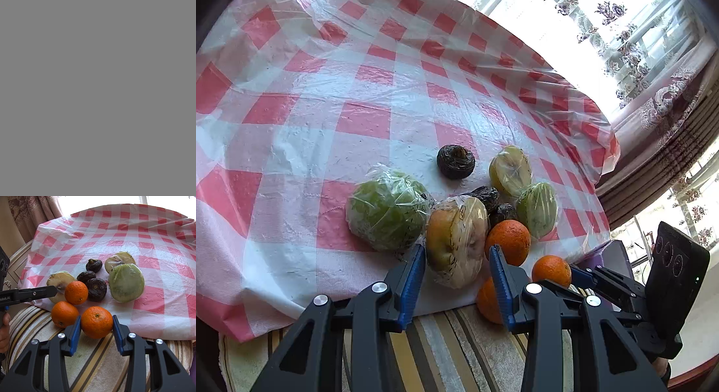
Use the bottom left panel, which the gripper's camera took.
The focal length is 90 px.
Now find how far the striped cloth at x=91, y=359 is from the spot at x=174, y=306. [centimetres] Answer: The Euclidean distance from the spot at x=174, y=306 to the striped cloth at x=91, y=359 measures 15.6 cm.
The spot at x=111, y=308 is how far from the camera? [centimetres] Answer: Measured from the camera, the spot at x=111, y=308 is 15.2 cm away.
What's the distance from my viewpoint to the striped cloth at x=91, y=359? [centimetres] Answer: The distance between the lens and the striped cloth at x=91, y=359 is 9.2 cm.
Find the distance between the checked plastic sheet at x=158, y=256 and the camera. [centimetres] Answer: From where the picture was taken, the checked plastic sheet at x=158, y=256 is about 21.0 cm away.
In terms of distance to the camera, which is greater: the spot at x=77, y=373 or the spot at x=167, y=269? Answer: Of the spot at x=77, y=373 and the spot at x=167, y=269, the one sitting further away is the spot at x=167, y=269.
